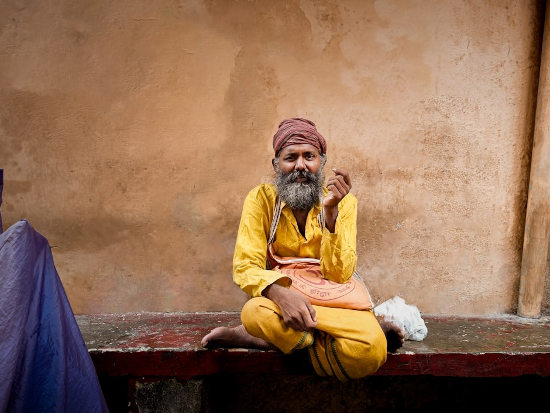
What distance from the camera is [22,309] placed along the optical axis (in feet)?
4.52

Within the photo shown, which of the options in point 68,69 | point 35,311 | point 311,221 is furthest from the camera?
point 68,69

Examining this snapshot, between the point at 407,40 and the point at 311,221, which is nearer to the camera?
the point at 311,221

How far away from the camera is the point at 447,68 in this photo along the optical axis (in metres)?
2.89

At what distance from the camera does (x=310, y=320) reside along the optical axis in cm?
171

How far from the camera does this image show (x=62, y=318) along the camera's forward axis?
4.87 feet

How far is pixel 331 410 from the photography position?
2.79m

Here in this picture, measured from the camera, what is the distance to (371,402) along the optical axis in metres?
2.81

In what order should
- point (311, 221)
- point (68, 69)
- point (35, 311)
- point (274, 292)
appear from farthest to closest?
point (68, 69) > point (311, 221) > point (274, 292) > point (35, 311)

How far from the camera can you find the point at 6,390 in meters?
1.28

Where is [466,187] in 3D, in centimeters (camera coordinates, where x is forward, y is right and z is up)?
(293, 137, 13)

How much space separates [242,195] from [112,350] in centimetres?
130

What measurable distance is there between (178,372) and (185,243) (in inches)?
40.2

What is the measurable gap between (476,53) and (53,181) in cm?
312

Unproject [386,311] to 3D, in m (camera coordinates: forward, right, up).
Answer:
(2.42, 0.66, -0.62)

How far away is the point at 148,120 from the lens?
2.84 m

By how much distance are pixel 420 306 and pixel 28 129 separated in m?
3.05

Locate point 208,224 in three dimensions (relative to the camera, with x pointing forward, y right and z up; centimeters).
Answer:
(287, -47, -13)

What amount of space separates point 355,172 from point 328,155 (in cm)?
23

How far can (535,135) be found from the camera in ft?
9.47

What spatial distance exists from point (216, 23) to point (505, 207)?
7.99 ft

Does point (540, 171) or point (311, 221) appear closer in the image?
point (311, 221)
